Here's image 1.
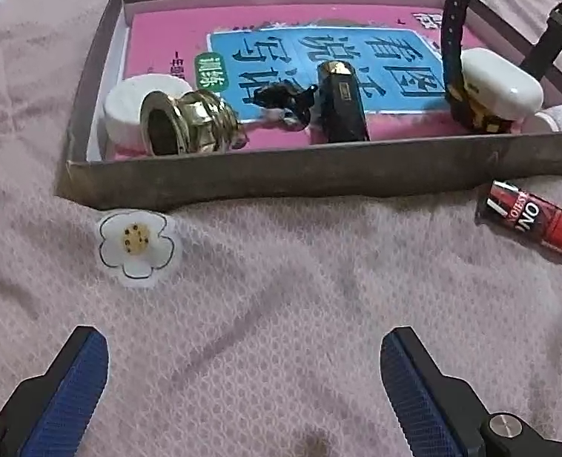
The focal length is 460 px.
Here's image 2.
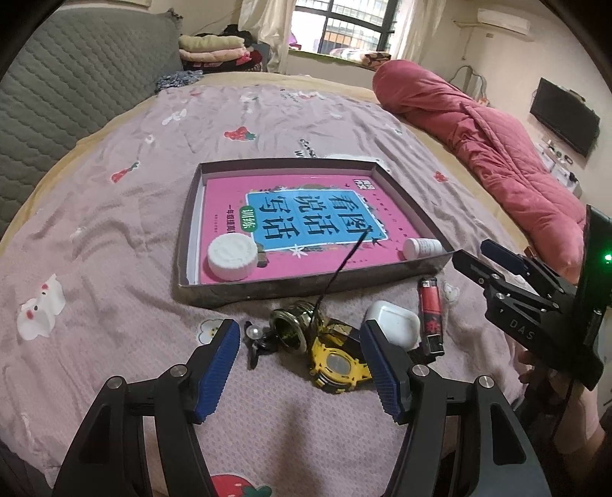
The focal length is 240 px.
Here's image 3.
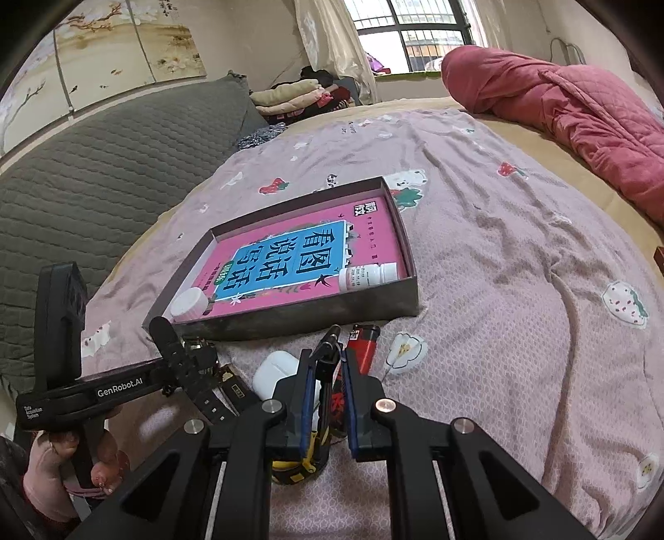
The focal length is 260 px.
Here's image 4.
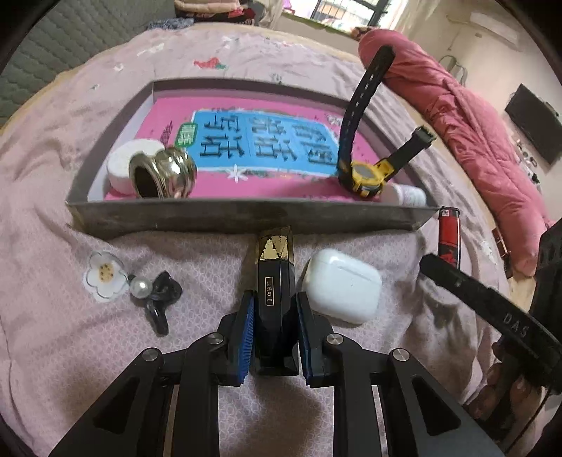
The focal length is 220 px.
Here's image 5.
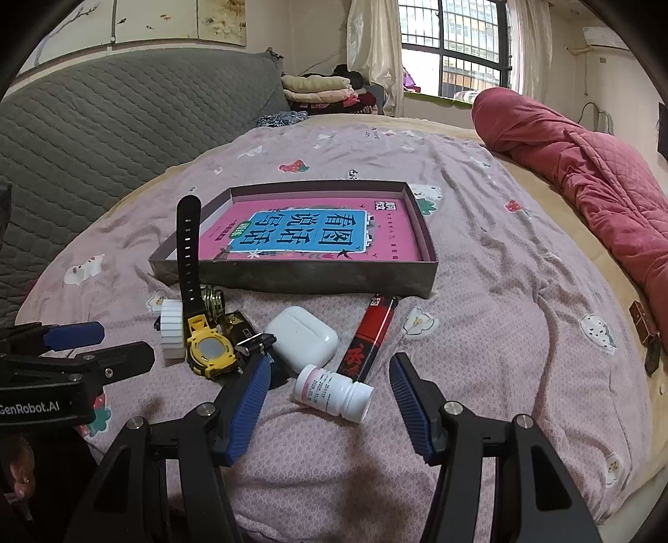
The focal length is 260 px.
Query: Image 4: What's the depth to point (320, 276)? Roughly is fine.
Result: About 14 cm
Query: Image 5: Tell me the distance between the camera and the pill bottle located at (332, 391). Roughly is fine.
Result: About 15 cm
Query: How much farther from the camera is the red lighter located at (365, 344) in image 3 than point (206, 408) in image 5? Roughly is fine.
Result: 10 cm
